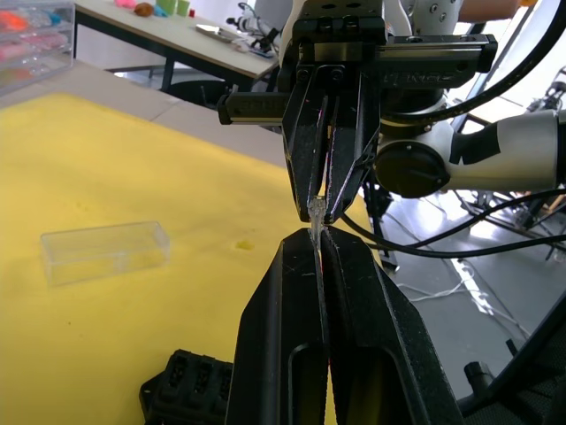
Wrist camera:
[request] Any idea how far pixel x=63, y=66 is from pixel x=404, y=320? Report lengths in cm. Number only.
[reply] 73
[request] which is nearer, pixel x=495, y=167 or pixel x=309, y=196
[reply] pixel x=309, y=196
[request] I need to know which of pixel x=295, y=74 and pixel x=404, y=320 is farther from the camera.
[reply] pixel x=295, y=74
[request] which one is more distant pixel x=426, y=149 or pixel x=63, y=66
[reply] pixel x=63, y=66
[request] how far pixel x=309, y=196 from pixel x=392, y=159
Report lengths in cm. Number only.
[reply] 22
[request] What depth would a depth sensor at the camera report for pixel x=392, y=159? Report lengths in cm. Number only.
[reply] 30
[request] Between pixel x=295, y=74 and pixel x=426, y=149, how far is it? Report lengths in cm. Number only.
[reply] 18
